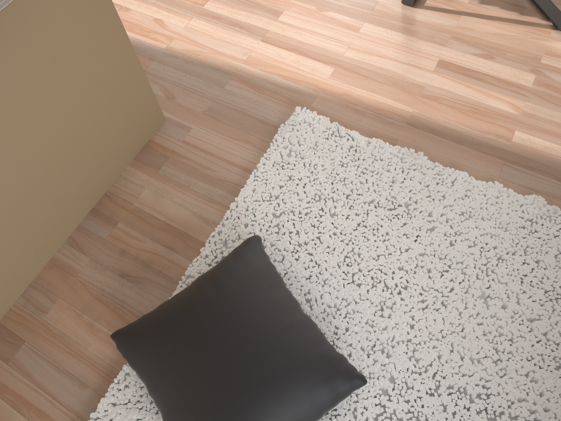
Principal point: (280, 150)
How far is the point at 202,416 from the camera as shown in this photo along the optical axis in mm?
1353

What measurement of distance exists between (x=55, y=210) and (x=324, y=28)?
59.0 inches

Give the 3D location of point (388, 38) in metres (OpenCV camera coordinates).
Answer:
(0.53, -0.55, 2.36)

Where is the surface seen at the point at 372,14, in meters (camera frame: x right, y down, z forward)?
(0.47, -0.70, 2.46)

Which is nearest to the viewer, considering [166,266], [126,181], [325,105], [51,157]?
[51,157]

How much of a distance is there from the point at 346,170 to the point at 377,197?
0.54ft

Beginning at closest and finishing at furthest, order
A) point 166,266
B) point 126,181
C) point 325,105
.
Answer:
1. point 166,266
2. point 126,181
3. point 325,105

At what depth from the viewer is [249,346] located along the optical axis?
4.64 ft

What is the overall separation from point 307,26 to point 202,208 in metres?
1.10

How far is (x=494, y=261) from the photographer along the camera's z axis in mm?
1685

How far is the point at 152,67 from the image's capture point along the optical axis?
7.79ft

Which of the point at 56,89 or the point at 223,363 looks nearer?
the point at 223,363

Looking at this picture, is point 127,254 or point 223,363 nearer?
point 223,363

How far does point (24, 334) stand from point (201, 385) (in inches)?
29.3

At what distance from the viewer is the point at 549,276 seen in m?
1.64

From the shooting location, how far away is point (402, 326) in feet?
5.22

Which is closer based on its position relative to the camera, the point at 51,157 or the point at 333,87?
the point at 51,157

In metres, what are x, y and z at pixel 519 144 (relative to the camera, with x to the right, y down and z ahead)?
(0.98, -0.02, 1.98)

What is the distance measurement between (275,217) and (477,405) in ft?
2.95

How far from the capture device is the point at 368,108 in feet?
7.00

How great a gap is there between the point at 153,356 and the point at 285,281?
1.63 ft

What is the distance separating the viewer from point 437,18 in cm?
241

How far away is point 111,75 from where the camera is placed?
5.80ft
